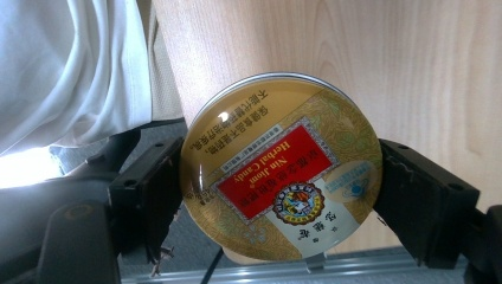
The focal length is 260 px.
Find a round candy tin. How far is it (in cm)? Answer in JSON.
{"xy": [281, 154], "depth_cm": 8.1}
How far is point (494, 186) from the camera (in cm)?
24.5
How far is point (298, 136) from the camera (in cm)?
7.9
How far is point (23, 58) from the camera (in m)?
0.198
